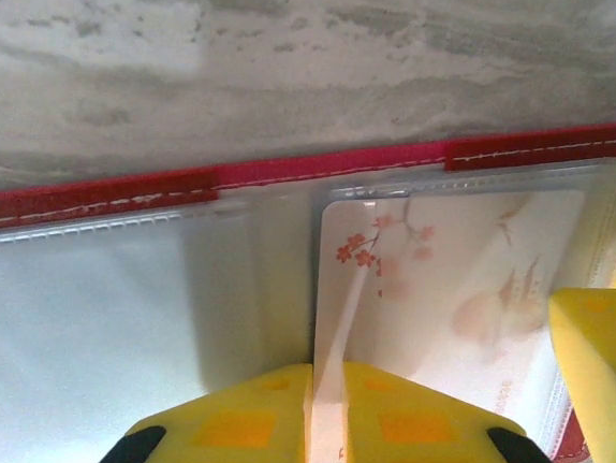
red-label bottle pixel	Not in this picture
camera range to the pale pinkish-white credit card seen at <454, 281>	8.7 cm
